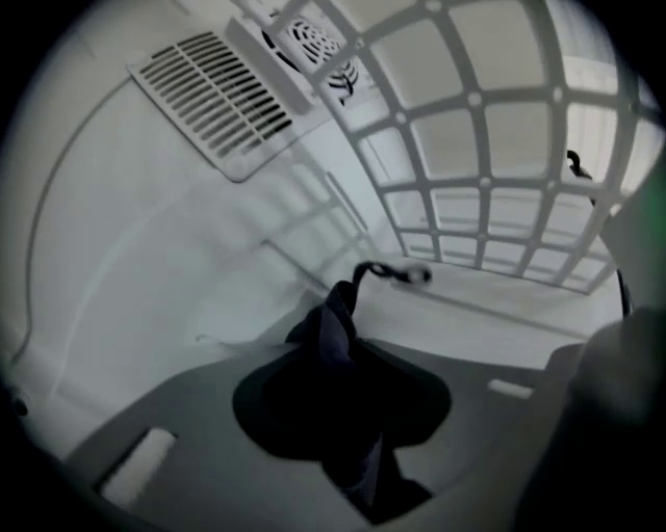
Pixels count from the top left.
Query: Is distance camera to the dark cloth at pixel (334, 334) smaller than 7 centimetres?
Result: No
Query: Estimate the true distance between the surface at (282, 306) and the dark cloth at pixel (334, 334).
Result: 3.9 centimetres
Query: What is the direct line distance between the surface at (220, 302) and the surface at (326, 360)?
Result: 6.6 centimetres
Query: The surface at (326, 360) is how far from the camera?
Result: 8.5 centimetres
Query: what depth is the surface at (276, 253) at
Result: 7.2 centimetres
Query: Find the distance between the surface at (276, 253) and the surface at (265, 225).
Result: 1.4 centimetres
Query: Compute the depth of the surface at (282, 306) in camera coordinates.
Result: 7.9 centimetres
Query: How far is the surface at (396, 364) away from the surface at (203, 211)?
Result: 11.0 centimetres
